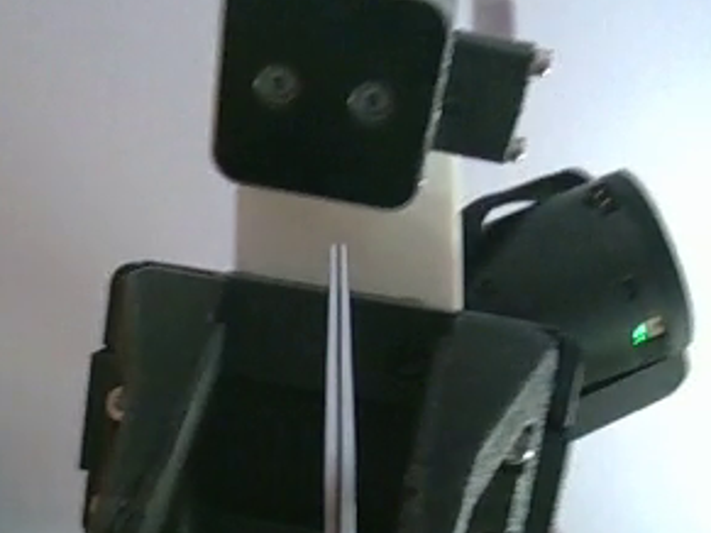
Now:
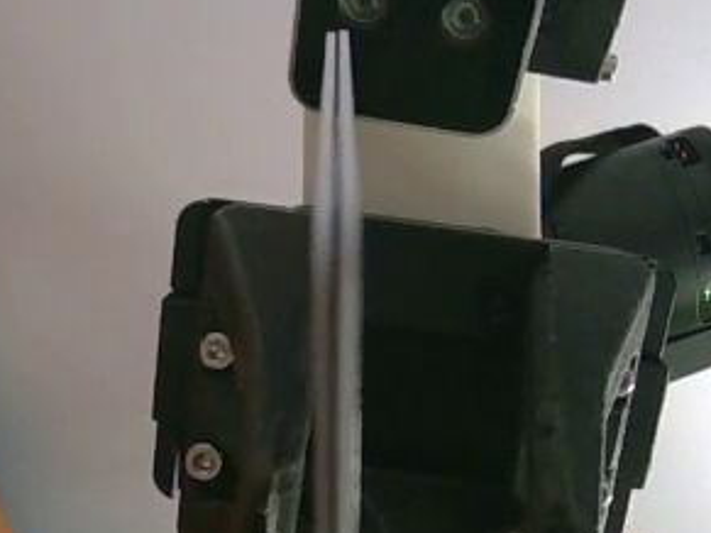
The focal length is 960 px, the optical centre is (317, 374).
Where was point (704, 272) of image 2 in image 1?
moved
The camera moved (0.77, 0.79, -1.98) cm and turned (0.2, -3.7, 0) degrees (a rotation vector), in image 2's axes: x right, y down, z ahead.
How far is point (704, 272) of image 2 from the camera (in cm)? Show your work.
In image 1: it moved, so can't triangulate
Estimated depth ≈ 25.4 cm
